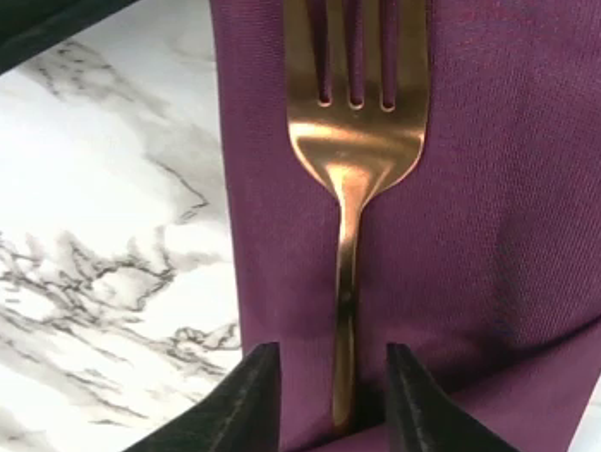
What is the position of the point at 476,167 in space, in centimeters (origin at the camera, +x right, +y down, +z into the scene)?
(3.2, -1.0, 12.0)

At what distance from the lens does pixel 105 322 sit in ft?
0.670

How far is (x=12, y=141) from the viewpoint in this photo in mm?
176

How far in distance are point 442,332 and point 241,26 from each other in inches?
2.91

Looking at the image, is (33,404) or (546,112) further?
(33,404)

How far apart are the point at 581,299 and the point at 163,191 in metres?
0.100

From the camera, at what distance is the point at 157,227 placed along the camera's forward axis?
0.176 m

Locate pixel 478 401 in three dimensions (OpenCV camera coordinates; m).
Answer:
(0.039, 0.038, 0.143)

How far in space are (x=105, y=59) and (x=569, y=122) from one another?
0.099 m

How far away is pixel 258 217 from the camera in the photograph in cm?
14.5

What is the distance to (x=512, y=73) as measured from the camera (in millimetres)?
108

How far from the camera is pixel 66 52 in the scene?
0.156m

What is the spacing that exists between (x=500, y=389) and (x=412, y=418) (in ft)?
0.165

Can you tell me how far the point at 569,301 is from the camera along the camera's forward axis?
0.126 meters

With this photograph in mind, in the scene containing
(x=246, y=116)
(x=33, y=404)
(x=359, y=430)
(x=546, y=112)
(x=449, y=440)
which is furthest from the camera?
(x=33, y=404)

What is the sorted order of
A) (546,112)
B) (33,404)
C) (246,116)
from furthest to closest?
(33,404)
(246,116)
(546,112)

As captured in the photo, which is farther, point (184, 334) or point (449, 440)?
point (184, 334)

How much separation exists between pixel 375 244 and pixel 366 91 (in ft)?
0.111

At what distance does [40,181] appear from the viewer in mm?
181

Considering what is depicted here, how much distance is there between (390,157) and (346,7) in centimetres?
2.6

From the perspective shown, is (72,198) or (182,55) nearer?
(182,55)

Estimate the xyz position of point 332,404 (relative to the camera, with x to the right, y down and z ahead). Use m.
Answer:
(0.008, 0.044, 0.165)

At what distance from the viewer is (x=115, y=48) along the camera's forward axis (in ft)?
0.495
